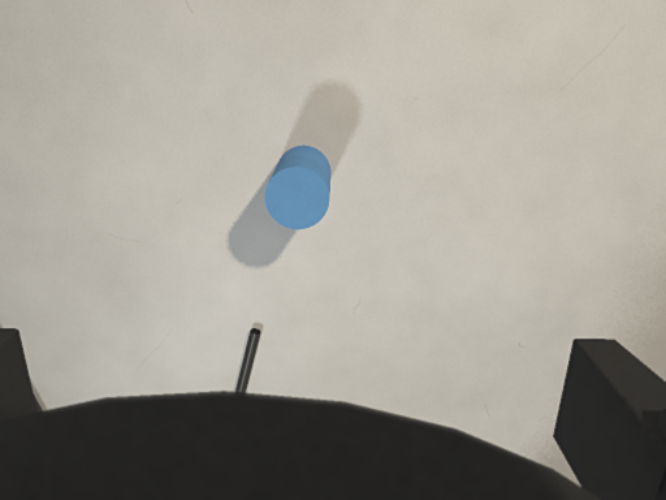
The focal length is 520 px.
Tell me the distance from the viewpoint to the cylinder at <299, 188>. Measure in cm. Approximately 18.3 centimeters
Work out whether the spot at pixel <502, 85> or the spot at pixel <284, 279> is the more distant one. The spot at pixel <284, 279>
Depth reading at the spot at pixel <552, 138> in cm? Approximately 21.5 centimeters
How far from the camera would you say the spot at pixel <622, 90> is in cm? Approximately 20.7 centimeters
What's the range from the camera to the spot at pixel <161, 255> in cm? Approximately 23.6 centimeters
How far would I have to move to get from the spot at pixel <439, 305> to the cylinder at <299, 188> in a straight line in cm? Approximately 9.9 centimeters
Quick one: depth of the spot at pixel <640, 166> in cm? Approximately 21.9 centimeters
